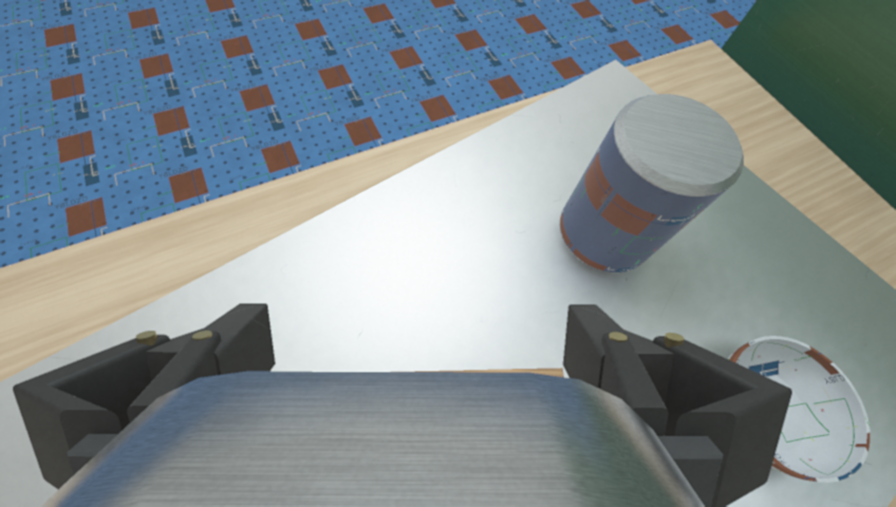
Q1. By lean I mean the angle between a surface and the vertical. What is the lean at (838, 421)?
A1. Approx. 29°

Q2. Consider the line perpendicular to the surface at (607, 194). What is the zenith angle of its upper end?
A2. Approx. 90°

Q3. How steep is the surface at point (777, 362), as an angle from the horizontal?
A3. Approx. 45°

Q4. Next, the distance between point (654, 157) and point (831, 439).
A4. Approx. 0.215 m

